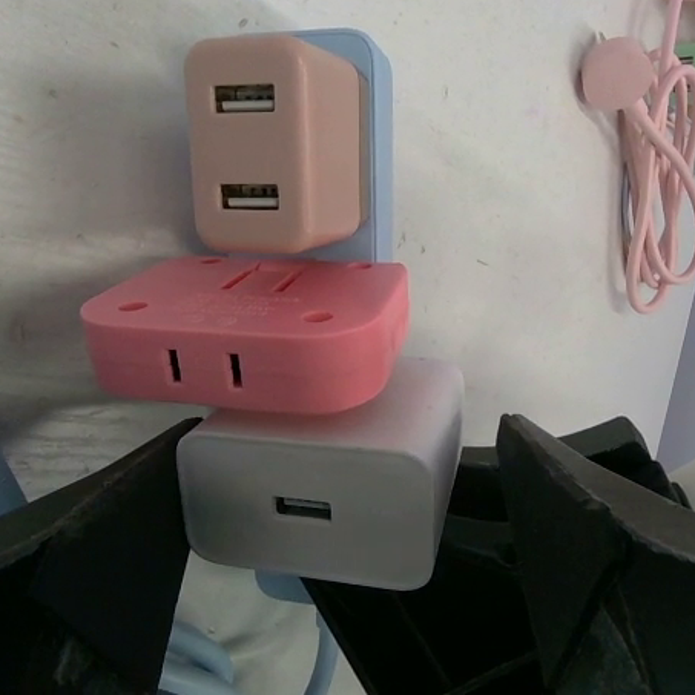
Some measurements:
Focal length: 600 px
<question>If y counts upward from the bottom of the image, does min(y of the white USB charger located at (324, 473), y of the red adapter located at (247, 335)) equal the y of the white USB charger located at (324, 473)?</question>
<answer>yes</answer>
<question>Plotting raw top-origin pixel (x, y) centers on a standard y-up chart, which point sits nearer the chart's bottom, the red adapter located at (247, 335) or the white USB charger located at (324, 473)?</question>
<answer>the red adapter</answer>
